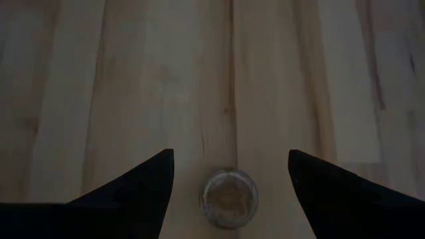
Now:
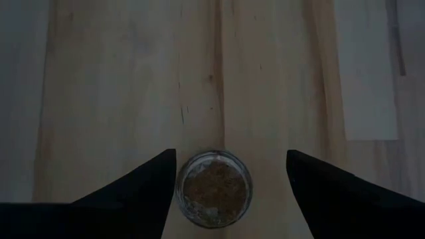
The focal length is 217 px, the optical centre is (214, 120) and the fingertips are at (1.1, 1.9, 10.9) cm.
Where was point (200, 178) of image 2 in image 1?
[218, 190]
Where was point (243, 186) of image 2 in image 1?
[251, 196]
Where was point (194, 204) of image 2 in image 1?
[214, 210]
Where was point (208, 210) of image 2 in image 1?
[225, 214]
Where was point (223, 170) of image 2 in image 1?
[235, 183]
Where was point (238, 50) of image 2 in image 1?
[247, 86]
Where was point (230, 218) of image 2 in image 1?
[241, 220]
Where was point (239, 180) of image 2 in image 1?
[249, 191]
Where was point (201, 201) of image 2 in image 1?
[220, 207]
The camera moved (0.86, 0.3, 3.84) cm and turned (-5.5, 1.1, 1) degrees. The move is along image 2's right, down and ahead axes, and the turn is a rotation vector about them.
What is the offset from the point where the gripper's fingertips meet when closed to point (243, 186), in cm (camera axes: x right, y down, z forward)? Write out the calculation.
In image 1: (251, 196)
Lens distortion: small
Corrected for the turn = (251, 196) rotated by (5.5, -1.1, -1) degrees = (247, 173)
Disparity in y = 173 - 186 = -13 px
Pixels from centre = 173 - 120 = 53 px
Depth = (focal length * move down - pixels from centre * move ahead) / disparity = (217 * 0.3 - 53 * 3.84) / (-13) = (65.1 - 203.52) / (-13) = -138.42 / (-13) = 10.6 cm
Right of the camera = (x - centre x) * depth / focal length = (243 - 214) * 10.6 / 217 = 1.4 cm
Down from the camera = (y - centre y) * depth / focal length = (186 - 120) * 10.6 / 217 = 3.2 cm
Offset = (right, down, depth) - fingertips = (1.4, 3.2, 10.6) - (1.1, 1.9, 10.9) = (0.3, 1.3, -0.3) cm
Between the fingers? maybe
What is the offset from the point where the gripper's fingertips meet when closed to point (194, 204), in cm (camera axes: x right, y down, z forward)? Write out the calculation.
In image 1: (214, 210)
Lens distortion: small
Corrected for the turn = (214, 210) rotated by (5.5, -1.1, -1) degrees = (211, 186)
Disparity in y = 186 - 204 = -18 px
Pixels from centre = 186 - 120 = 66 px
Depth = (focal length * move down - pixels from centre * move ahead) / disparity = (217 * 0.3 - 66 * 3.84) / (-18) = (65.1 - 253.44) / (-18) = -188.34 / (-18) = 10.5 cm
Right of the camera = (x - centre x) * depth / focal length = (194 - 214) * 10.5 / 217 = -1.0 cm
Down from the camera = (y - centre y) * depth / focal length = (204 - 120) * 10.5 / 217 = 4.1 cm
Offset = (right, down, depth) - fingertips = (-1.0, 4.1, 10.5) - (1.1, 1.9, 10.9) = (-2.1, 2.2, -0.4) cm
Between the fingers? no
